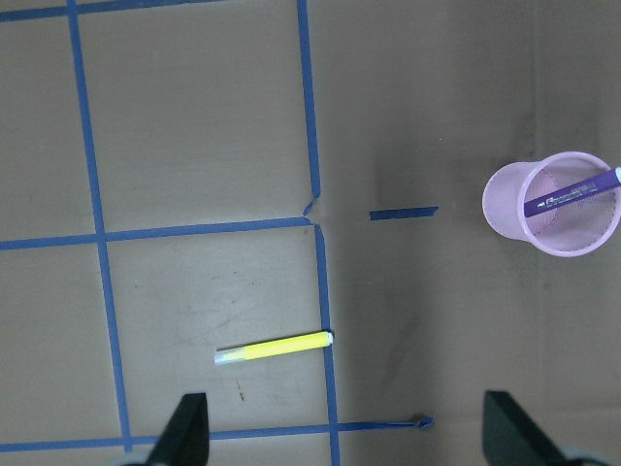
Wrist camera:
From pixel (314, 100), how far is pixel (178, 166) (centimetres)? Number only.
16
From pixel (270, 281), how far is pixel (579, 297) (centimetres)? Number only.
34
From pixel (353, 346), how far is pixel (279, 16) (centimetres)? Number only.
36
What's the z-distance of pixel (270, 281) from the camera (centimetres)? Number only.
50
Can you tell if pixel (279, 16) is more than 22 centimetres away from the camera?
yep
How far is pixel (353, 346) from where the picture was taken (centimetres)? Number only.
50
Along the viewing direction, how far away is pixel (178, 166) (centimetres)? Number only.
48
